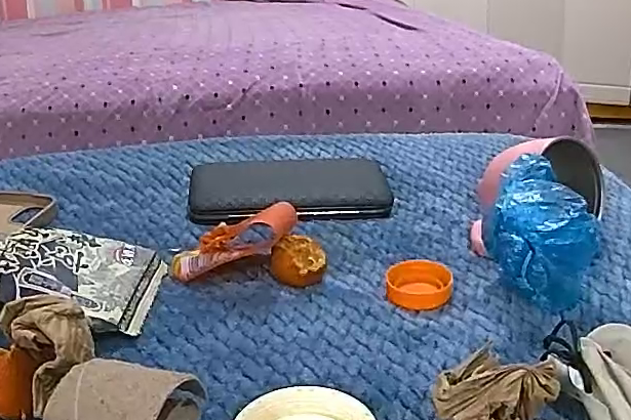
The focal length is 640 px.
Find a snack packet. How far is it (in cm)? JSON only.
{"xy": [63, 273], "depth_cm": 35.8}
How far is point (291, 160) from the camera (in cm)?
52.1
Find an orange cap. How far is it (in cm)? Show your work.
Location: (419, 285)
Opposite edges: (385, 286), (452, 286)
Size in pixels = 452 - 385 = 67 px
Real size ≈ 4.2 cm
Depth = focal length · real size / size in pixels = 640 · 4.2 / 67 = 40.1 cm
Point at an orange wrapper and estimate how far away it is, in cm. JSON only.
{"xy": [242, 242], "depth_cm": 37.3}
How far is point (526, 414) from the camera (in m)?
0.242
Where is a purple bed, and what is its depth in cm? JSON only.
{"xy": [134, 83], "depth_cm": 110.5}
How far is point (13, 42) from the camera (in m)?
1.797
